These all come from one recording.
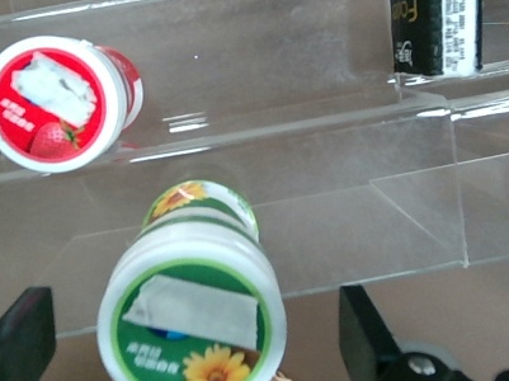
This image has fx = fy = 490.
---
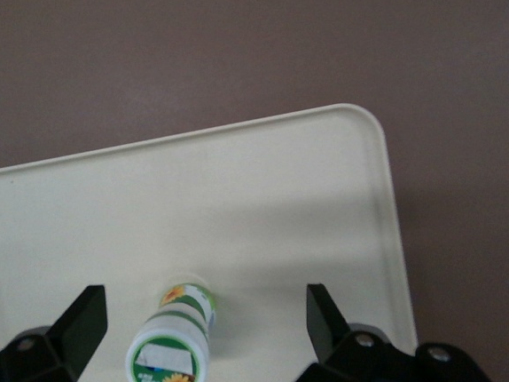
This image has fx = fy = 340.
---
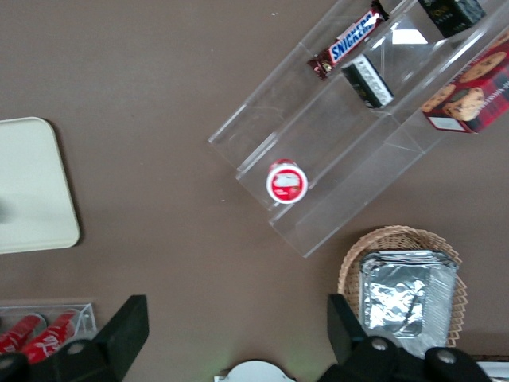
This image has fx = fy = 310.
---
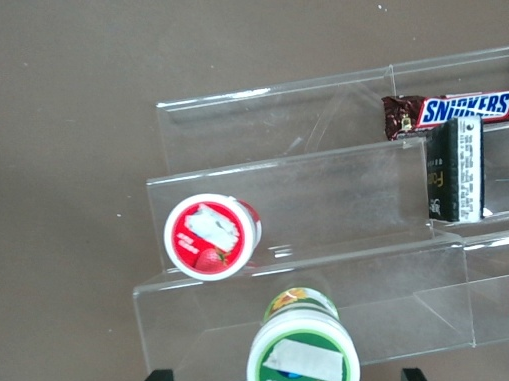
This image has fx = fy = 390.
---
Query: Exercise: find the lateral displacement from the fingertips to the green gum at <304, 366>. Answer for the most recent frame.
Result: Right by 0.2 in.
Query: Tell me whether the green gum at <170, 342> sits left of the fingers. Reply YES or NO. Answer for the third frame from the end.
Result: YES.
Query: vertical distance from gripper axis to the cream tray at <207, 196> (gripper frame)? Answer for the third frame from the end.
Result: Up by 0.4 in.
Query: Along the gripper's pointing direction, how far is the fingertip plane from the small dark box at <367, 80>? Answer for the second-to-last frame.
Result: 11.2 in.
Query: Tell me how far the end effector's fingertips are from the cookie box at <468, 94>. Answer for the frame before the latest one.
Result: 13.5 in.
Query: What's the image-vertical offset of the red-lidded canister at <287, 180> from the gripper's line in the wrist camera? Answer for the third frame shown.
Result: Up by 1.3 in.
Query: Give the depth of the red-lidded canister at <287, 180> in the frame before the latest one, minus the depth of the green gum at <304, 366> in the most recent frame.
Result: 9.3 in.
